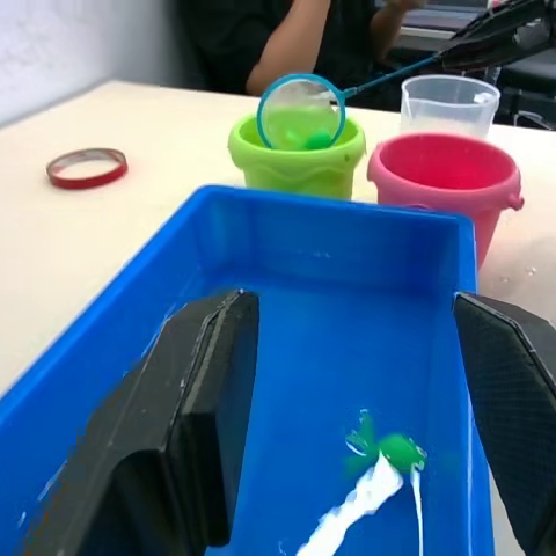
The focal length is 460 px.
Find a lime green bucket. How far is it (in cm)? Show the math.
Pixel: (320, 173)
Edges: (230, 154), (360, 159)
Apparent span = √((360 − 230)² + (159 − 154)²) = 130 px
Physical span ≈ 9.5 cm
Depth = focal length × physical span / apparent span = 460 × 9.5 / 130 = 33.6 cm
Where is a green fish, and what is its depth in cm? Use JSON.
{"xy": [400, 451], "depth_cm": 20.2}
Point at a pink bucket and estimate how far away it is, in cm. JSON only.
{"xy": [444, 173], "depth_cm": 34.0}
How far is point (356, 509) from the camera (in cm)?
18.4
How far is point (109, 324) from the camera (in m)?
0.215
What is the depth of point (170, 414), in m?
0.056
